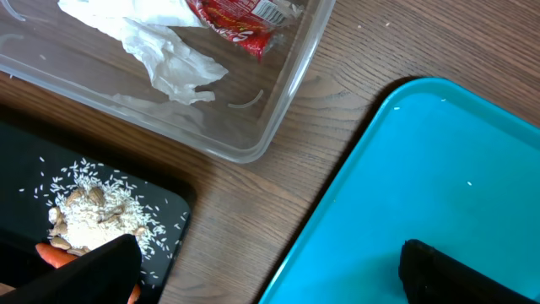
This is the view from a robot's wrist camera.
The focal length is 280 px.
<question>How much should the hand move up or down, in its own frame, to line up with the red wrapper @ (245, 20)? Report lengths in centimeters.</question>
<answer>The TCP, moving up or down in the tool frame to center on the red wrapper @ (245, 20), needs to go 7.0cm up.</answer>
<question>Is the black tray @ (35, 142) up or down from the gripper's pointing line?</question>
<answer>In gripper coordinates, the vertical direction toward the black tray @ (35, 142) is down.</answer>
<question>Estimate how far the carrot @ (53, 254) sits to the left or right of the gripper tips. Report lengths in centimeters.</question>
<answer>25.6cm left to line up with the carrot @ (53, 254).</answer>
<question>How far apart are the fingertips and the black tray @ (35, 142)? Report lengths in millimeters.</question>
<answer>approx 328mm</answer>
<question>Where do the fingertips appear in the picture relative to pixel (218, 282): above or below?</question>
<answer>In the picture, the fingertips are above pixel (218, 282).</answer>
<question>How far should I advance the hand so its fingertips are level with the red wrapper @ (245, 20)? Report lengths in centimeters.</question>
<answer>About 17.7cm along the axis.</answer>
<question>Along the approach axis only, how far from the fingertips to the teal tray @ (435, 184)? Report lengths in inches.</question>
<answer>6.9in in the pointing direction.</answer>
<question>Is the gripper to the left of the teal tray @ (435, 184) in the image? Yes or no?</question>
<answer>yes</answer>
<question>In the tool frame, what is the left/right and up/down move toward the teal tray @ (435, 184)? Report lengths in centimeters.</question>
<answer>To center the teal tray @ (435, 184) on the tool axis, the gripper moves 17.6cm right and 8.7cm down.</answer>
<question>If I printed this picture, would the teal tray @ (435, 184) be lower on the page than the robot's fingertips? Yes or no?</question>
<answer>No.</answer>
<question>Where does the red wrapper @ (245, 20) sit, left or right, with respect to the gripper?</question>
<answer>For the red wrapper @ (245, 20), it's left.</answer>
